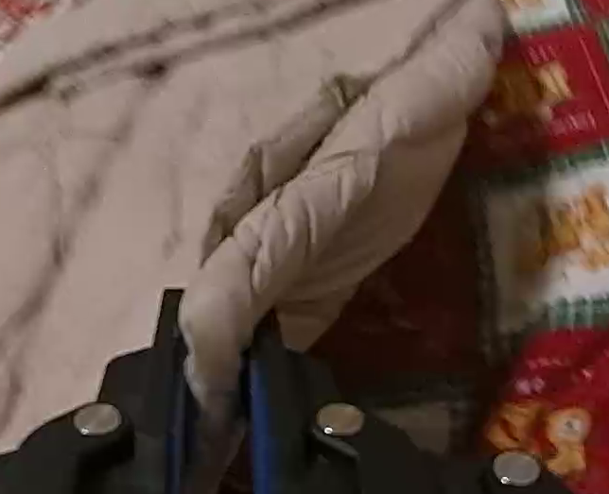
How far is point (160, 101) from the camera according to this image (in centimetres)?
33.9

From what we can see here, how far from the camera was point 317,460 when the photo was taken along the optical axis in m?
0.081

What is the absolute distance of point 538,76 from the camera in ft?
0.942

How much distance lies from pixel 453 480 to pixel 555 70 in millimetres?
269

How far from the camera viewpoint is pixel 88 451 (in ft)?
0.244

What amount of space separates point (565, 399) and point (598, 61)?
0.610 ft

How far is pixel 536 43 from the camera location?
30.2 centimetres

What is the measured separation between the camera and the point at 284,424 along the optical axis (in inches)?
3.45

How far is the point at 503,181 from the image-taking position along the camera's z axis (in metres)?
0.258

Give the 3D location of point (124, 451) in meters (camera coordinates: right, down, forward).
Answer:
(-0.025, 0.031, 0.079)

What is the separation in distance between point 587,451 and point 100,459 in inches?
6.46

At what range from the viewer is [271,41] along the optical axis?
32.3cm

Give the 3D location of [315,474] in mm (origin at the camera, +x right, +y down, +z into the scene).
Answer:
(2, 33, 78)
